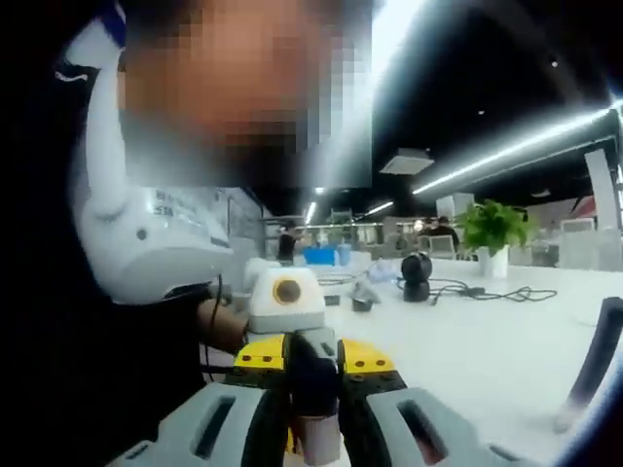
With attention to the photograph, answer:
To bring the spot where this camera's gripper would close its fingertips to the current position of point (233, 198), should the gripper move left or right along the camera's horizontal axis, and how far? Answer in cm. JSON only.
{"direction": "left", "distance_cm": 181.5}

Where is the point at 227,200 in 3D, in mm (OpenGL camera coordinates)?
(-1785, 730, -3575)

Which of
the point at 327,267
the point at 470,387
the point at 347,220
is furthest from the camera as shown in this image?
the point at 347,220

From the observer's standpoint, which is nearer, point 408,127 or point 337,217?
point 408,127

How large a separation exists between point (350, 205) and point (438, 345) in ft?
19.555

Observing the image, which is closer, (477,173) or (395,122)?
(395,122)

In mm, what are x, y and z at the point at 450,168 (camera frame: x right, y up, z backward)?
(2977, 1646, -3945)

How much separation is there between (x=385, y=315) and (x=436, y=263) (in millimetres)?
1012

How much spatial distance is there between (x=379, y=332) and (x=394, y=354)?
9.4cm

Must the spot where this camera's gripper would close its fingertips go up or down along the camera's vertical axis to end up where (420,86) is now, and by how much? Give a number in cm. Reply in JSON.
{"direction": "up", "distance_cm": 198.6}

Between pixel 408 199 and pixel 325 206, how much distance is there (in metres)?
2.447

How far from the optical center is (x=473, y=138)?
263.8cm

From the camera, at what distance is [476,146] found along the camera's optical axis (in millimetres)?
2837

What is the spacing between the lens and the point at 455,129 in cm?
258.7

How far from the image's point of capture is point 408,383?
19.1cm

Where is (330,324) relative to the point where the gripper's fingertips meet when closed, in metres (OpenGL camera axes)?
(0.007, -0.132, -0.302)

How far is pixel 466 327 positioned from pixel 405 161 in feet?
13.933

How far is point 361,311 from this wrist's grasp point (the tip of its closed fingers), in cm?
40.7

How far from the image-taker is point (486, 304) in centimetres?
39.4

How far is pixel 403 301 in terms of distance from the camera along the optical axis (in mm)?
554

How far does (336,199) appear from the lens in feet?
20.215

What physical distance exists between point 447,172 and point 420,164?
858 millimetres

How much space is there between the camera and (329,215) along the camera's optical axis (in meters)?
6.204

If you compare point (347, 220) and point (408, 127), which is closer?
point (408, 127)

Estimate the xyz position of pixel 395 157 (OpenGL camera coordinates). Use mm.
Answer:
(1483, 1661, -3754)

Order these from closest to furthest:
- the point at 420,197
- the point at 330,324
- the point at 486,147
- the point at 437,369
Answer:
1. the point at 437,369
2. the point at 330,324
3. the point at 486,147
4. the point at 420,197

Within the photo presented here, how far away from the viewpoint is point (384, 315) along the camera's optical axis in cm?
45.7
